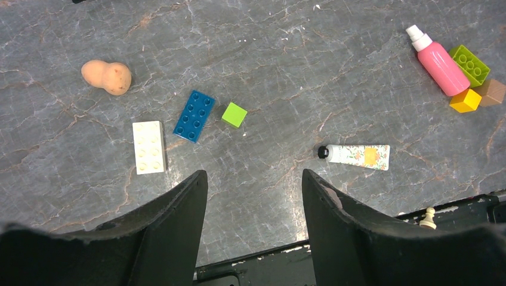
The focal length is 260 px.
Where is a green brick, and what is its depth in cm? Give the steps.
Position in the image: (234, 114)
Endpoints: (225, 110), (242, 120)
Size in pixels = sqrt((242 - 225)**2 + (120 - 110)**2) = 20 px
Real size ~ 2.5 cm
Depth = focal length * real size / size in pixels = 260 * 2.5 / 20 = 32.5 cm
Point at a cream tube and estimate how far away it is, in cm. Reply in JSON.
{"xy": [367, 156], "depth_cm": 36.8}
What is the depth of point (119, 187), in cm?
32.3
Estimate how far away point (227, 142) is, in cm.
34.9
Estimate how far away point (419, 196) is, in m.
0.393
